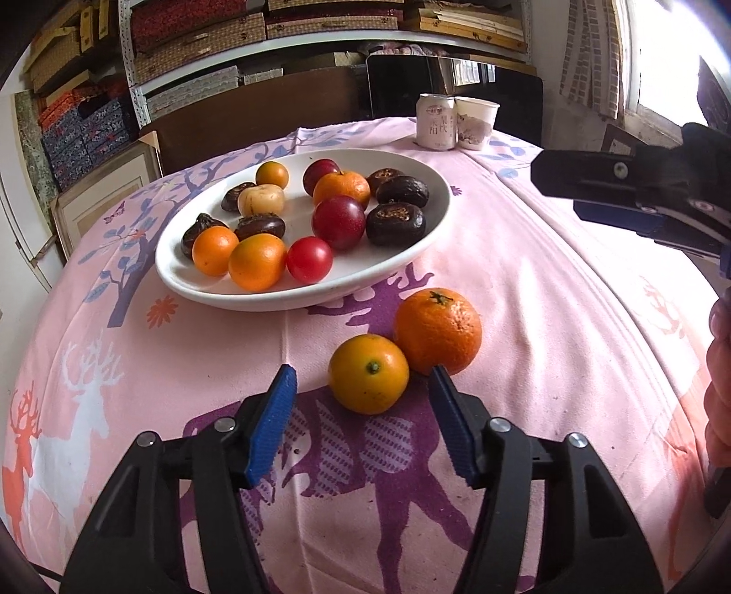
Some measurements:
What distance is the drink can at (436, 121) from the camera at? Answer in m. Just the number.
0.347
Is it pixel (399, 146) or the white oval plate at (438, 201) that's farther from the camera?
pixel (399, 146)
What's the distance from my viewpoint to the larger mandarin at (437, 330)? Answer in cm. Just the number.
12.0
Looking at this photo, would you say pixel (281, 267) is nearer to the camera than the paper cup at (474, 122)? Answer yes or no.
yes
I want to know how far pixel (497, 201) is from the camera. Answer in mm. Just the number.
261
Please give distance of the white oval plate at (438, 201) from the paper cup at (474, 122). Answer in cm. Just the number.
26.6
